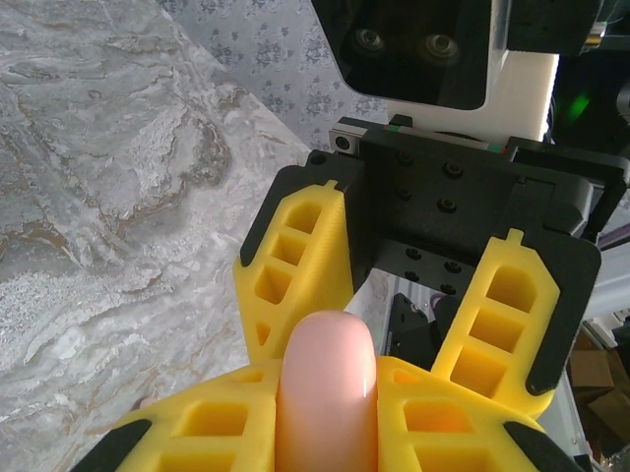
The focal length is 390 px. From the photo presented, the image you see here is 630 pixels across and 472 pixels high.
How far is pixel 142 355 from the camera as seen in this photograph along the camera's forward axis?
0.300m

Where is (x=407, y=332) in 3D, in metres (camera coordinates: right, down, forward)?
(0.117, 0.129, 0.517)

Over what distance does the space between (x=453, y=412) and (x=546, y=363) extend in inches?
1.37

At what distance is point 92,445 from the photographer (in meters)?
0.249

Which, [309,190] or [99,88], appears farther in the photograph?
[99,88]

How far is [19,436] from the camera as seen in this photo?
0.230m

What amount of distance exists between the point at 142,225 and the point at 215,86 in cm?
27.7

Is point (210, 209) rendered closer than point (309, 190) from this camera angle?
No

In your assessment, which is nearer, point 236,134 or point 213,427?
point 213,427

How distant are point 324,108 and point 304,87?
49mm

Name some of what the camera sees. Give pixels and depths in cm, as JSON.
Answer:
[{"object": "case", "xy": [327, 393], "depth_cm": 7.0}]

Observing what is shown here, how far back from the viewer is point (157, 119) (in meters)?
0.437

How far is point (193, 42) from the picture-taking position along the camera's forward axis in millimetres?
564

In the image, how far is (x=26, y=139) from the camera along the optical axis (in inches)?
12.73

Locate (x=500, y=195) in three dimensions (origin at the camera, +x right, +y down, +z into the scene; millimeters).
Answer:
(56, -13, 118)

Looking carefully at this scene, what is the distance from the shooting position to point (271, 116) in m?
0.603

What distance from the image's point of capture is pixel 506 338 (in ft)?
0.320
